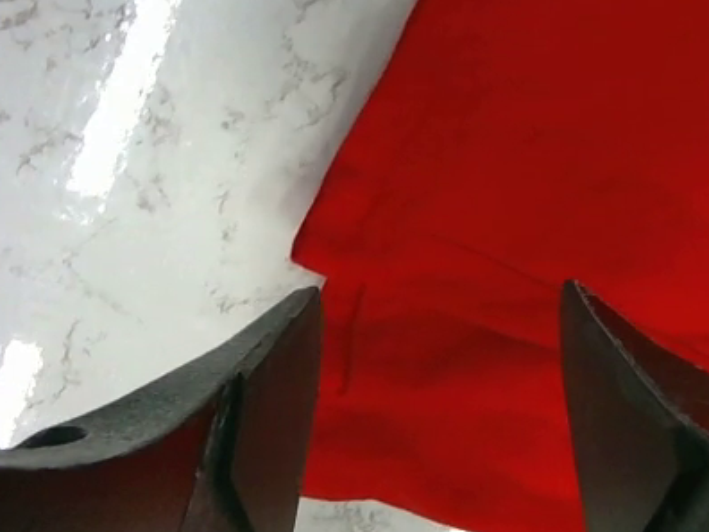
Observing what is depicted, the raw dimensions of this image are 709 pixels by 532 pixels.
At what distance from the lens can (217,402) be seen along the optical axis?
0.09 m

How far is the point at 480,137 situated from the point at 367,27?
0.143 feet

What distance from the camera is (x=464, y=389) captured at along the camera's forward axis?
0.778ft

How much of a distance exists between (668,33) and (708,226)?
0.217 ft

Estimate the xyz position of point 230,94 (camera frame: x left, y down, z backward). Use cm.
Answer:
(3.3, -4.6, -19.1)

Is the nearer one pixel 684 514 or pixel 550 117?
pixel 684 514

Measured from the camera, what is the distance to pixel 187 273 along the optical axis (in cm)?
21.7

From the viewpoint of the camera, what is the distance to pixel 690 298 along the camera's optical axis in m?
0.22

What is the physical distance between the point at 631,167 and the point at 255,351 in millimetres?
142

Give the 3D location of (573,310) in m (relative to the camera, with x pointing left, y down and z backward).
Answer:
(-0.041, 0.009, -0.129)

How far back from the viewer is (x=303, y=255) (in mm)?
206

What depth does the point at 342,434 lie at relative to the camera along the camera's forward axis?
0.24 m

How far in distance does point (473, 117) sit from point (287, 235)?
0.213ft

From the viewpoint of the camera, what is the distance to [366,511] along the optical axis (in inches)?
10.63

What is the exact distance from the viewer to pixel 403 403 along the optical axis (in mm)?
238

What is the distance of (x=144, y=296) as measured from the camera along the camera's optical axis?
0.22 m

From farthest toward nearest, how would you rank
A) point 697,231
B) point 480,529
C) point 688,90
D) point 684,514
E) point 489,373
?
1. point 480,529
2. point 489,373
3. point 697,231
4. point 688,90
5. point 684,514

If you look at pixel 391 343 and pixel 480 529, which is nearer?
pixel 391 343

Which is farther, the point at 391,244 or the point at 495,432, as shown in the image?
the point at 495,432

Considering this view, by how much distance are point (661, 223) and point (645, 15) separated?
0.216ft

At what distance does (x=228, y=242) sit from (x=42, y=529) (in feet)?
0.53

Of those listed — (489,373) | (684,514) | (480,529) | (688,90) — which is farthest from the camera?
(480,529)

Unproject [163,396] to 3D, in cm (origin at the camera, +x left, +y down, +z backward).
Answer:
(2.4, 1.6, -9.3)
